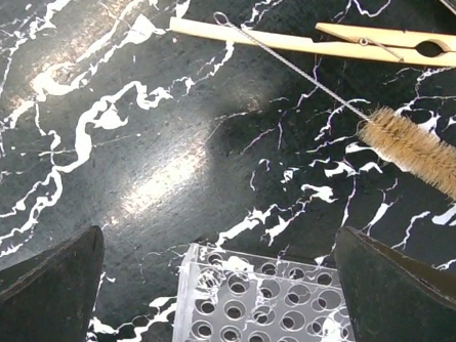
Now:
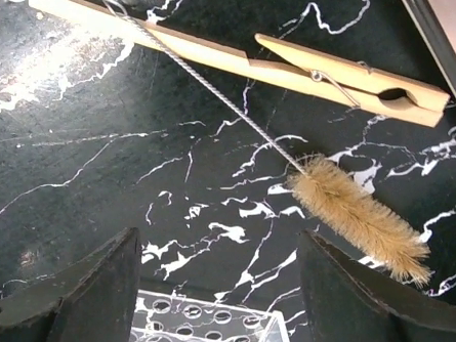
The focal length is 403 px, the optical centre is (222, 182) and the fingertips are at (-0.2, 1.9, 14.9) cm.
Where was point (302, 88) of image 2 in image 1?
[356, 54]
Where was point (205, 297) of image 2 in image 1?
[307, 260]
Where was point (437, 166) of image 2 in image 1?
out of view
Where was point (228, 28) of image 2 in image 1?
[295, 26]
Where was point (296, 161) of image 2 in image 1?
[362, 112]
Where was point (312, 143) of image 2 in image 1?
[374, 103]
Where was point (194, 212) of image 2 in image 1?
[288, 176]
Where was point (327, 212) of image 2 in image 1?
[396, 151]
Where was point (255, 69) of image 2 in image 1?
[319, 44]
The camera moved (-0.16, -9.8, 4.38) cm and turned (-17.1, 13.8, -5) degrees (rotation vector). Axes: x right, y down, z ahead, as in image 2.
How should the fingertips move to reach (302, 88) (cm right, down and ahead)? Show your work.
Match in image 1: (356, 54)
Lens distortion: small
With the camera's turn undone = (356, 54) rotated by (17.1, -13.8, 5) degrees = (282, -75)
Shift in y = -75 - 88 = -163 px
Pixels from centre = -75 - 182 = -257 px
Depth = (focal length * move down - pixels from centre * move ahead) / shift = (403 * (-9.8) - (-257) * 4.38) / (-163) = (-3949.4 - (-1125.66)) / (-163) = -2823.74 / (-163) = 17.3 cm
Right of the camera = (x - centre x) * depth / focal length = (302 - 222) * 17.3 / 403 = 3.4 cm
Down from the camera = (y - centre y) * depth / focal length = (88 - 182) * 17.3 / 403 = -4.0 cm
Offset = (right, down, depth) - fingertips = (3.4, -4.0, 17.3) - (-0.2, 1.9, 14.9) = (3.6, -5.9, 2.4) cm
Is that point where the fingertips would close? no
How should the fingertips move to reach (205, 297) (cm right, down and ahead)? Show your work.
Match in image 1: (307, 260)
Lens distortion: small
With the camera's turn undone = (307, 260) rotated by (17.1, -13.8, 5) degrees = (206, 141)
Shift in y = 141 - 297 = -156 px
Pixels from centre = 141 - 182 = -41 px
Depth = (focal length * move down - pixels from centre * move ahead) / shift = (403 * (-9.8) - (-41) * 4.38) / (-156) = (-3949.4 - (-179.58)) / (-156) = -3769.82 / (-156) = 24.2 cm
Right of the camera = (x - centre x) * depth / focal length = (205 - 222) * 24.2 / 403 = -1.0 cm
Down from the camera = (y - centre y) * depth / focal length = (297 - 182) * 24.2 / 403 = 6.9 cm
Offset = (right, down, depth) - fingertips = (-1.0, 6.9, 24.2) - (-0.2, 1.9, 14.9) = (-0.8, 5.0, 9.3) cm
Is that point where the fingertips would close? no
